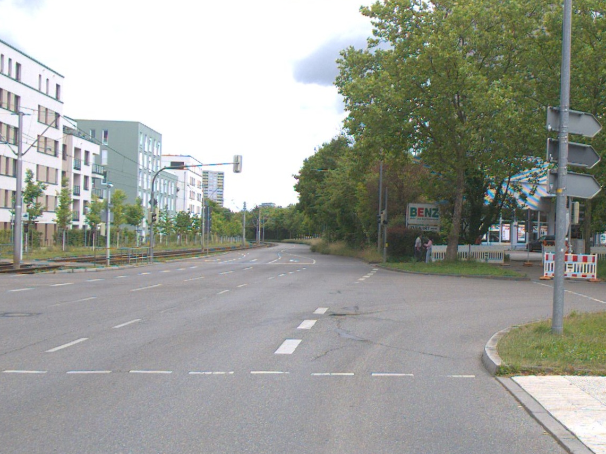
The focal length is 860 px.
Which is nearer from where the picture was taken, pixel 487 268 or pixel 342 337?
pixel 342 337

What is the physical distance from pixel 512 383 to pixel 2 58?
78728 mm

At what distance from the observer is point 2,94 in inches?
3171

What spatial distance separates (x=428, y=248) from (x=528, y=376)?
3946 cm

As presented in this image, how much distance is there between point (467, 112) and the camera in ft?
133

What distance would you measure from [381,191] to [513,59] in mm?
14165

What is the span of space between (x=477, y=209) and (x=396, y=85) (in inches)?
495

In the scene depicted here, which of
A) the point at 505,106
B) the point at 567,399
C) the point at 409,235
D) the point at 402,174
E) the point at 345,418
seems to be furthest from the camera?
the point at 402,174

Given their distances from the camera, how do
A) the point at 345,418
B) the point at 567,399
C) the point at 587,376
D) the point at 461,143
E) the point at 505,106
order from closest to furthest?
the point at 345,418 → the point at 567,399 → the point at 587,376 → the point at 505,106 → the point at 461,143

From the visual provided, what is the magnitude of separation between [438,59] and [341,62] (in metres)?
5.30

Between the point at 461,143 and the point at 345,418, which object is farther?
the point at 461,143

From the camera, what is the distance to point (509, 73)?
4348cm

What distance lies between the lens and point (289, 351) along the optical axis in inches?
457

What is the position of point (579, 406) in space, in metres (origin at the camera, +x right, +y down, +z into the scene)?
(2.57, 1.59, 7.77)

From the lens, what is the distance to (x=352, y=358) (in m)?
11.2

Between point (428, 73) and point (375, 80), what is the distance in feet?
17.3

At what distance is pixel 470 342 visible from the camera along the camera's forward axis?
12.7 m

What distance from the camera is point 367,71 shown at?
151 feet

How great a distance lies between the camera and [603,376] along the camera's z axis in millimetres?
9456

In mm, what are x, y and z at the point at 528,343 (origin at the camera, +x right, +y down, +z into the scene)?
(3017, 1490, 11266)

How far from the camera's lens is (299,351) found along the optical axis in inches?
456

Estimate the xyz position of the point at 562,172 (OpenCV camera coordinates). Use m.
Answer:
(3.93, -0.80, 12.68)

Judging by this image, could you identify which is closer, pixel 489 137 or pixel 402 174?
pixel 489 137
